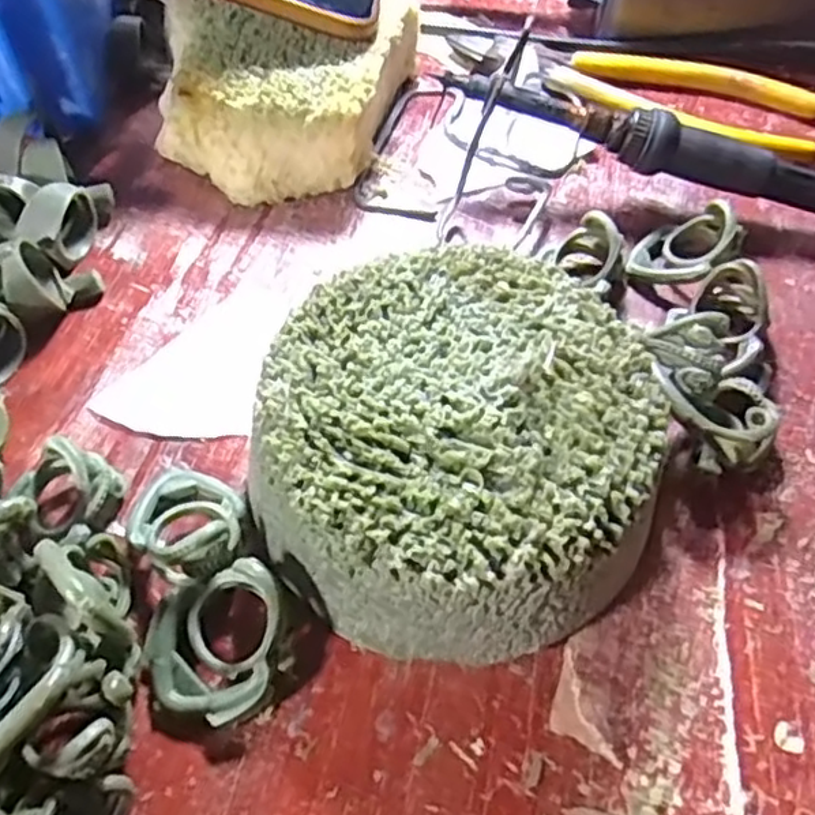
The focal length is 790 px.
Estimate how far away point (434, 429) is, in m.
0.186
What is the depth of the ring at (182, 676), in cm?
18.8
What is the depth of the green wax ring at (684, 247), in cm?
27.0
